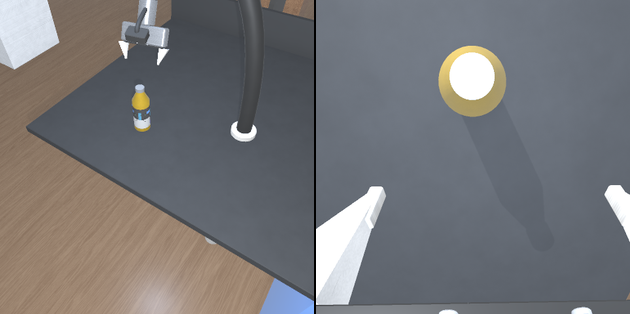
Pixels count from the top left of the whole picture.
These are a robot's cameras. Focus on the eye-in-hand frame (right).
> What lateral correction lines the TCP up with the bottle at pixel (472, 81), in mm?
Roughly 12mm left.
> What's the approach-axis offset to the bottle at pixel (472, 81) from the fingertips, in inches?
3.0in in the pointing direction.
